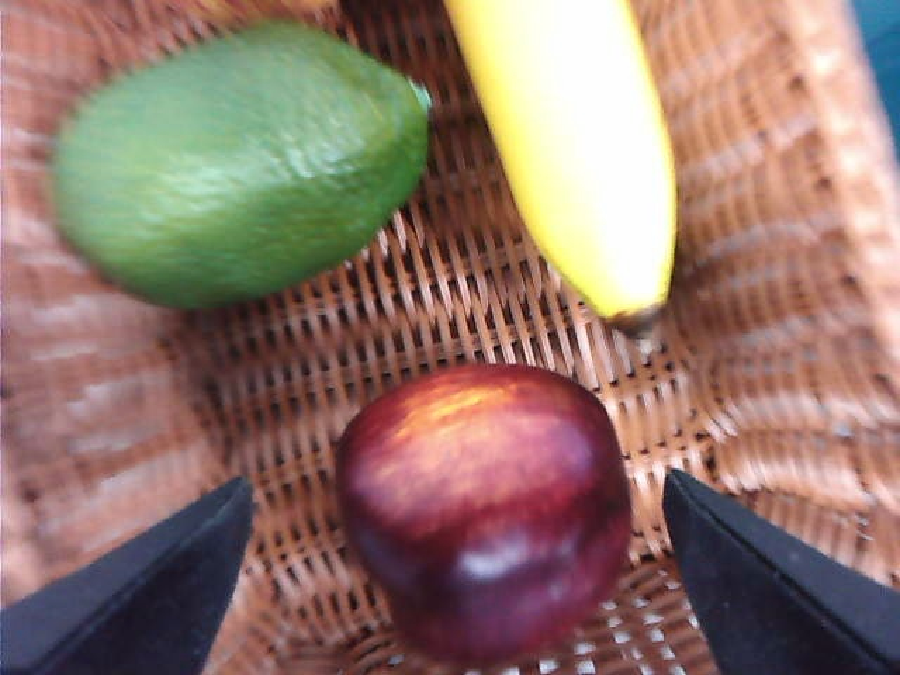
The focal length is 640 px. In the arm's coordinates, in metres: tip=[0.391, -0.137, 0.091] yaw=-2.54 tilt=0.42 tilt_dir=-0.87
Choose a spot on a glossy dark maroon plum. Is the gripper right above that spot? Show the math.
Glossy dark maroon plum: pixel (485, 511)
Going straight down, the gripper lands at: (466, 490)
Offset right in the picture ≈ 0.003 m
Offset up in the picture ≈ -0.004 m
Picture right, in the arm's axes = (cos(yaw), sin(yaw)) = (cos(-2.54), sin(-2.54)) = (-0.824, -0.566)
Picture up, in the arm's axes = (-sin(yaw), cos(yaw)) = (0.566, -0.824)
Move = offset right × picture right + offset up × picture up = 0.003 × (-0.824, -0.566) + (-0.004) × (0.566, -0.824) = (-0.005, 0.002) m
Target = tip + move = (0.391, -0.137) + (-0.005, 0.002) = (0.386, -0.135) m
Length of the move = √((-0.005)² + 0.002²) = 0.005 m
Lined up (within 0.02 m)? 0.005 < 0.02, so yes
